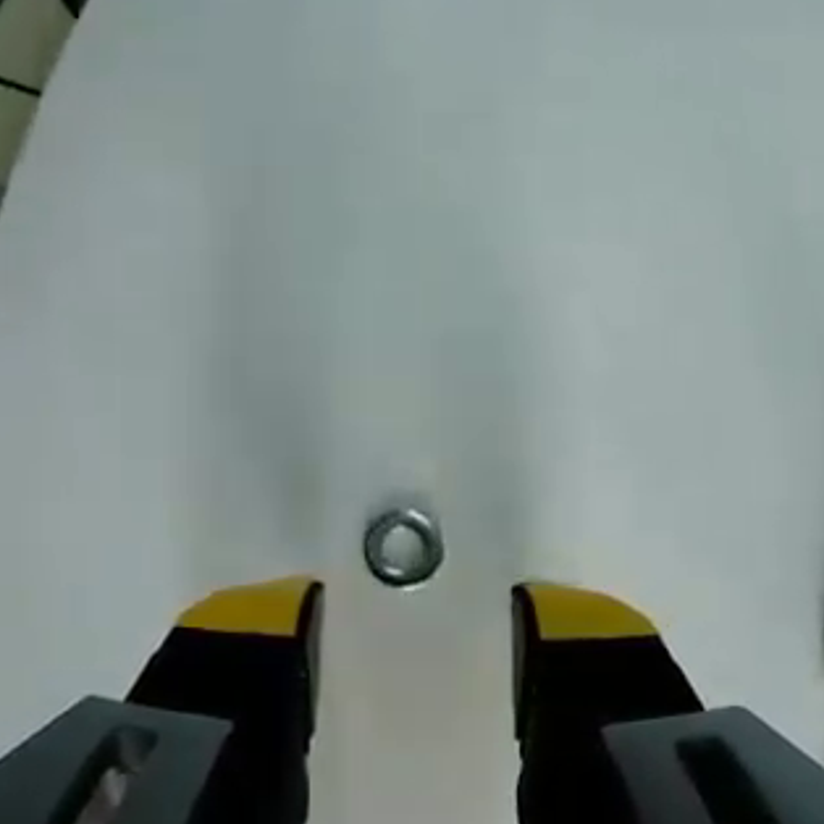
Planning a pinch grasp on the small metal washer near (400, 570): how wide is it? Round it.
The small metal washer near (400, 570) measures 2 cm across.
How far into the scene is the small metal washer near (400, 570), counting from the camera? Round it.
The small metal washer near (400, 570) lies at roughly 13 cm from the camera.
